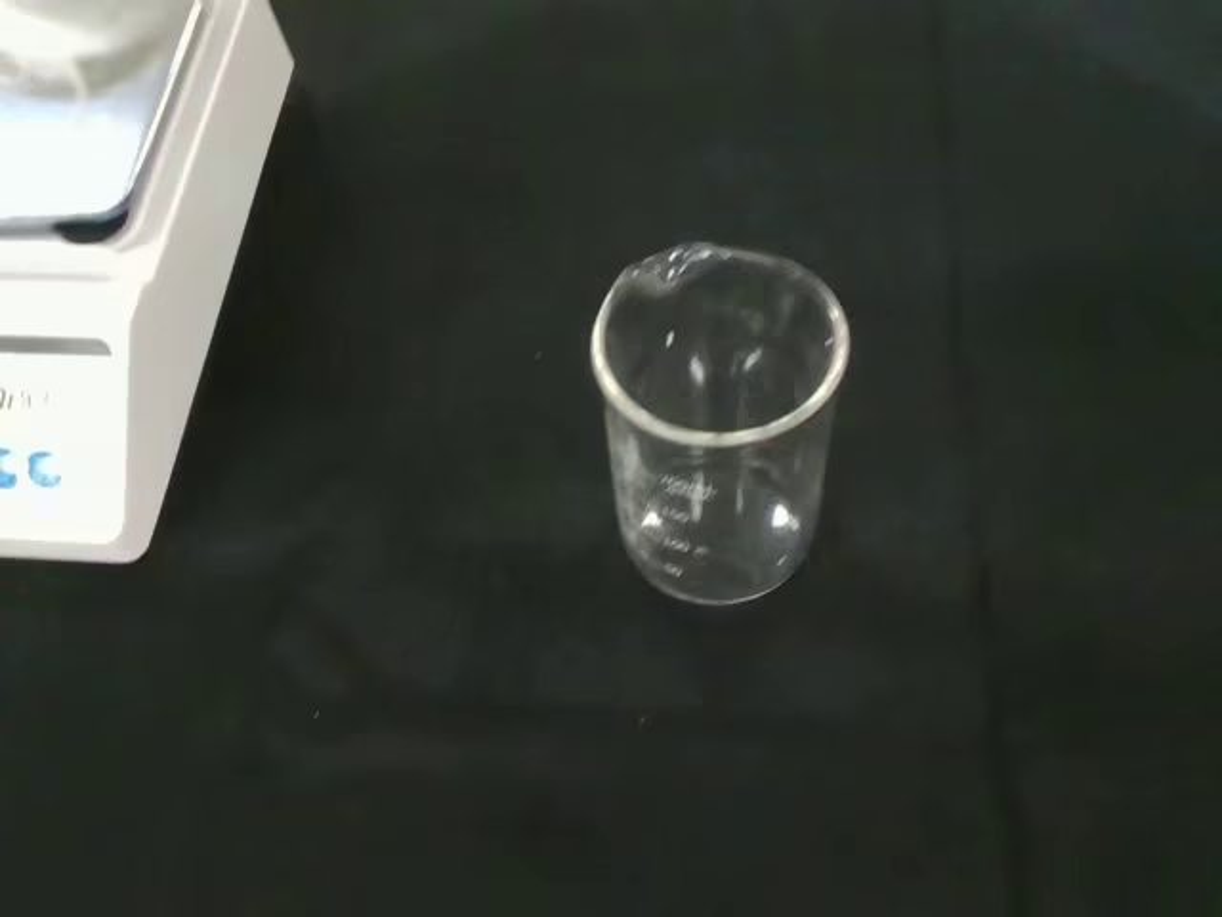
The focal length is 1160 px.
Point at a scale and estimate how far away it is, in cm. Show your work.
Pixel: (128, 176)
Endpoints: (146, 48), (146, 549)
Size in pixels = 549 − 48 = 501 px
True size ≈ 17.7 cm
Depth = focal length × true size / size in pixels = 1160 × 17.7 / 501 = 41.0 cm
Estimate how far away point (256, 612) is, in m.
0.39
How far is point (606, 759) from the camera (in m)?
0.35
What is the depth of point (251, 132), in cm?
46.2
